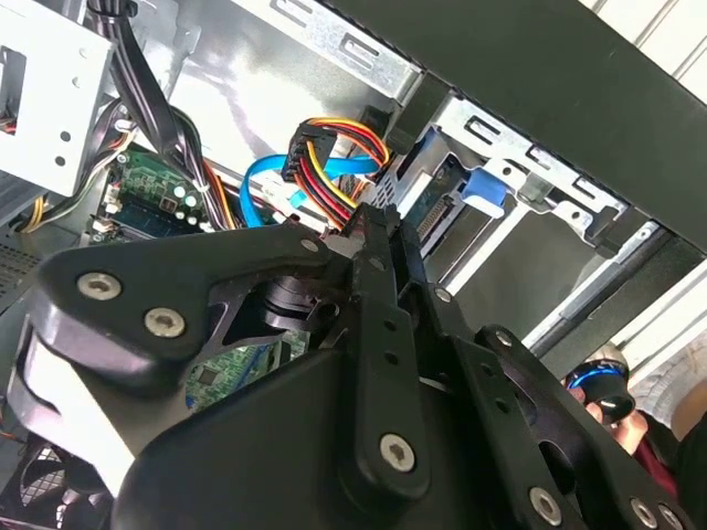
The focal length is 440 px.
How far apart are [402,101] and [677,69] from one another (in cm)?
27.5

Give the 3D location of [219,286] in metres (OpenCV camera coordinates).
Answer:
(-0.026, 0.005, 0.085)

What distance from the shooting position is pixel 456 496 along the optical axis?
0.226 ft

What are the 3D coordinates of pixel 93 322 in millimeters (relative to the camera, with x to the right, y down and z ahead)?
(-37, 9, 63)

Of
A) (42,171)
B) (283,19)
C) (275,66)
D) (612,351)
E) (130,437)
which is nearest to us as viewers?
(130,437)

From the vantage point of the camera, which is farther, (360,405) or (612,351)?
(612,351)

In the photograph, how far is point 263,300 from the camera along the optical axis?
4.25 inches

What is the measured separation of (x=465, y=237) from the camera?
186 millimetres

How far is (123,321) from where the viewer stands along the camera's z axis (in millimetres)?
65

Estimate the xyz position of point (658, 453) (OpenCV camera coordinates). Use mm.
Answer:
(563, 349, 793)

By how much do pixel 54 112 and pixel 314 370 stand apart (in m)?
0.134

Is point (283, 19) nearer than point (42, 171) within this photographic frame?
Yes

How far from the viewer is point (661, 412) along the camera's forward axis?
67.2 centimetres

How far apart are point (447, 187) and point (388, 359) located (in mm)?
113

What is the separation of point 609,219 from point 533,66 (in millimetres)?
71

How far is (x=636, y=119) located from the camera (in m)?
0.138

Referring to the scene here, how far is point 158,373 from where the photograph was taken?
2.54 inches

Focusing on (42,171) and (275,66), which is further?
(275,66)

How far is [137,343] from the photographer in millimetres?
63

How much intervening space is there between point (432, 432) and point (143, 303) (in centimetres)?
5.5

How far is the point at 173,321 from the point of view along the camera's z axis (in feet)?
0.229

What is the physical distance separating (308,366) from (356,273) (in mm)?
35

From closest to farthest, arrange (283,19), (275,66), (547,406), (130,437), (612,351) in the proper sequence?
(130,437) < (547,406) < (283,19) < (275,66) < (612,351)
